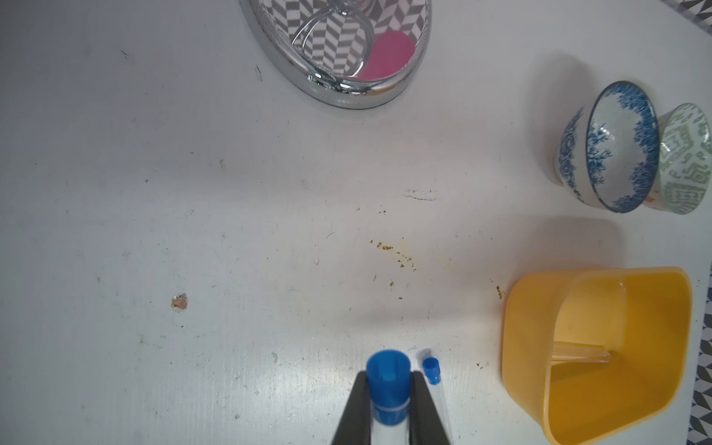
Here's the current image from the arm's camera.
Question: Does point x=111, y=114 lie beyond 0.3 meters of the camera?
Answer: No.

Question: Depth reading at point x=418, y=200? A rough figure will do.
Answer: Point x=418, y=200 lies at roughly 0.24 meters from the camera.

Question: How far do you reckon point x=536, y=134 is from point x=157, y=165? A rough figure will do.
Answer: Taking depth into account, point x=536, y=134 and point x=157, y=165 are 0.37 meters apart.

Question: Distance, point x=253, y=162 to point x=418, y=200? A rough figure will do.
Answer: In the real scene, point x=253, y=162 and point x=418, y=200 are separated by 0.15 meters, point to point.

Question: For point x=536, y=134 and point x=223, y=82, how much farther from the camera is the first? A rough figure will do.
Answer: From the viewpoint, point x=536, y=134 is farther than point x=223, y=82 by approximately 0.11 meters.

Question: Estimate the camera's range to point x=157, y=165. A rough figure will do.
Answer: Point x=157, y=165 appears at a camera distance of 0.17 meters.

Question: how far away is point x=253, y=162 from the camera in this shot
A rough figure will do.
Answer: In this image, the depth of point x=253, y=162 is roughly 0.19 meters.

